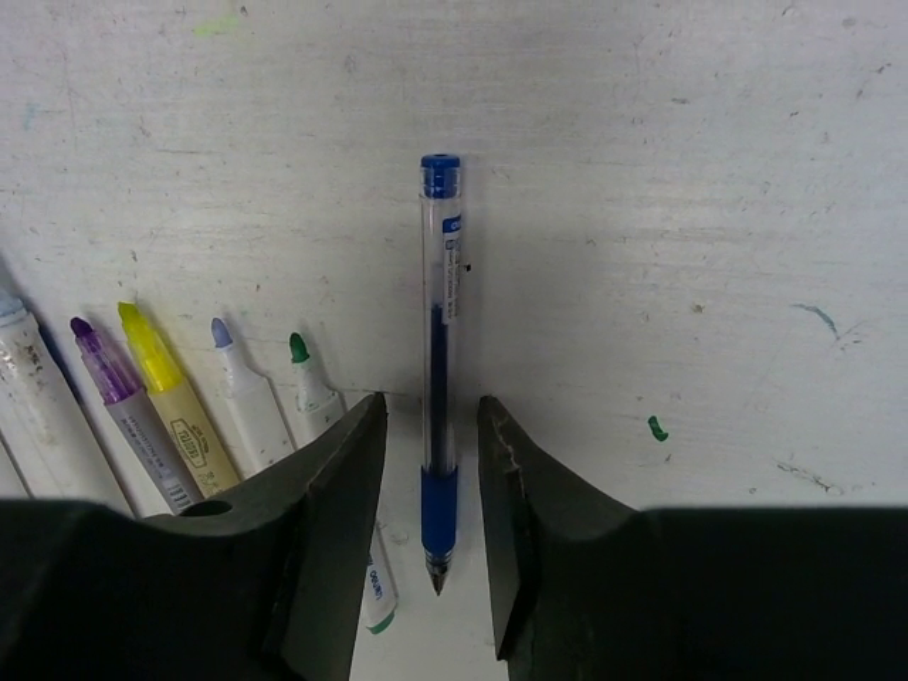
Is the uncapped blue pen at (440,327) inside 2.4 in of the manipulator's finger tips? yes
